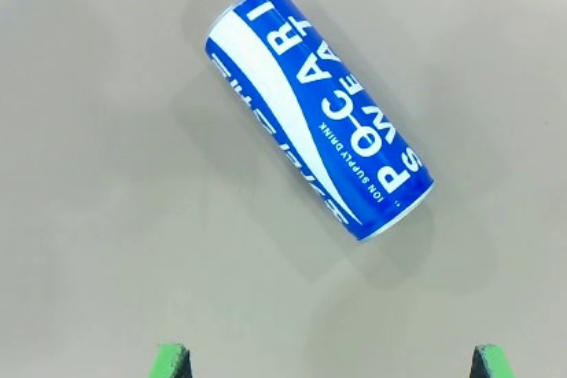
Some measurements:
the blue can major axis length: 13 centimeters
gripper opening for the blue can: 5 centimeters
